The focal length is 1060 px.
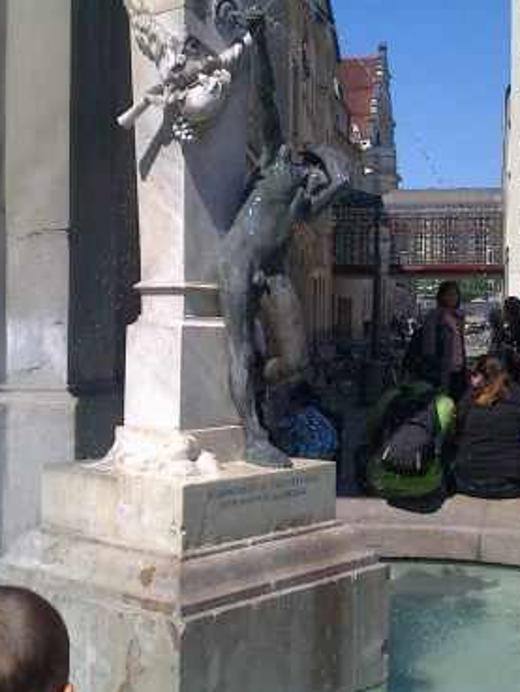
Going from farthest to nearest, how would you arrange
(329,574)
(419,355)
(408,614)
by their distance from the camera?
(419,355)
(408,614)
(329,574)

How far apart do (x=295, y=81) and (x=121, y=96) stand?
23710 millimetres

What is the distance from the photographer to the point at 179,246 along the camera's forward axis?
4.15 m

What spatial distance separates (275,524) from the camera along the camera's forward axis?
13.5 feet

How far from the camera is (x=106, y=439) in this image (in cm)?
531

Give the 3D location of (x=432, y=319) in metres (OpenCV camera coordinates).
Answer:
(1.56, -0.24, 9.56)

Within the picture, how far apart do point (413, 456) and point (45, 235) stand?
8.33 feet

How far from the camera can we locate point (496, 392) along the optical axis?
6694 mm

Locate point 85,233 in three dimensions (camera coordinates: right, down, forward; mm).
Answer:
(-888, -574, 5408)

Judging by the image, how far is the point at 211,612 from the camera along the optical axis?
143 inches

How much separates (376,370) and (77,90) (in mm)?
12429

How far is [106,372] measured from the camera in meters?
5.52

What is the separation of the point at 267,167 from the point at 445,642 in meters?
2.31

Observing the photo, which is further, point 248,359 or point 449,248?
point 449,248

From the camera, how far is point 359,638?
4222 millimetres

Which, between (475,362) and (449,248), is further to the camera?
(449,248)

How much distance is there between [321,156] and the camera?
435 centimetres

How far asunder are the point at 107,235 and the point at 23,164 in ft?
2.02

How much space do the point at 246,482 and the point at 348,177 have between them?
1.33 metres

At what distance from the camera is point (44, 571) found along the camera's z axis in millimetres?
4055

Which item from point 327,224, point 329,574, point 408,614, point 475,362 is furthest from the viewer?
point 327,224

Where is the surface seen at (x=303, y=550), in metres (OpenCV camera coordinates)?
(0.17, 0.78, 4.11)

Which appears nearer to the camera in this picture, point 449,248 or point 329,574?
point 329,574
